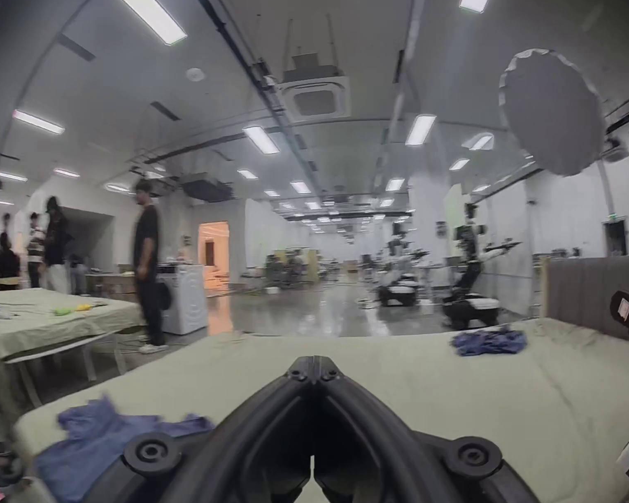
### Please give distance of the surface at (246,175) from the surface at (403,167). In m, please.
5.40 m

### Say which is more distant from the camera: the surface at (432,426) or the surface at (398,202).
the surface at (398,202)

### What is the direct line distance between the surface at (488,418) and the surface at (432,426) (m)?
0.14 m

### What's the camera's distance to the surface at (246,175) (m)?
7.69 m

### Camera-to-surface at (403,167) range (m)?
7.26 m

